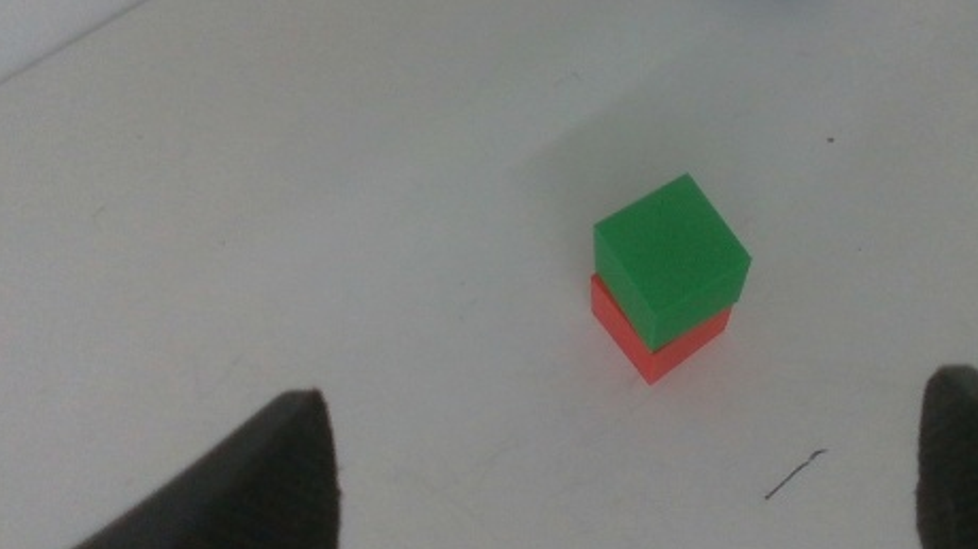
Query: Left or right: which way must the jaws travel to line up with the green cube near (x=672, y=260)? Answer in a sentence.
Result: For alignment with the green cube near (x=672, y=260), the direction of travel is right.
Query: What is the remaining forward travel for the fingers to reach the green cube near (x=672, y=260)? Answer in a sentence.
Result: The forward offset of the green cube near (x=672, y=260) from the gripper's fingertips along the gripper's axis is 26.6 centimeters.
